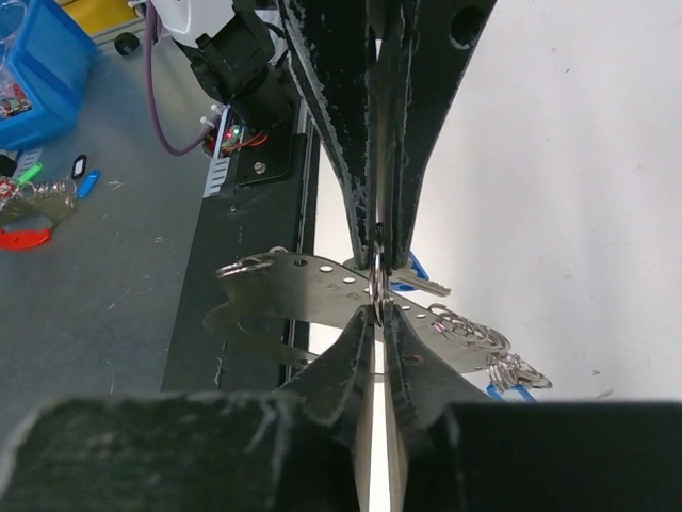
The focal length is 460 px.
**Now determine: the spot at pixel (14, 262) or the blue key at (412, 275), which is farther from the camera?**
The spot at pixel (14, 262).

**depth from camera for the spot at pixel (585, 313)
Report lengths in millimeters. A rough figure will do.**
338 mm.

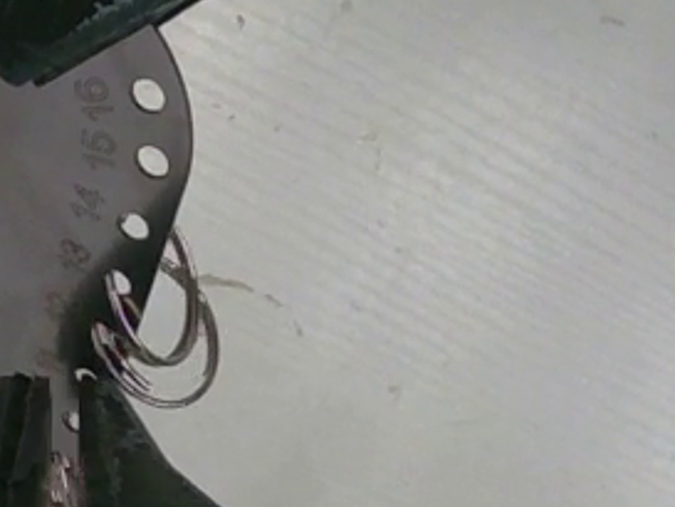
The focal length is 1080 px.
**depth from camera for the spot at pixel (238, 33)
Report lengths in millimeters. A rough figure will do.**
285 mm.

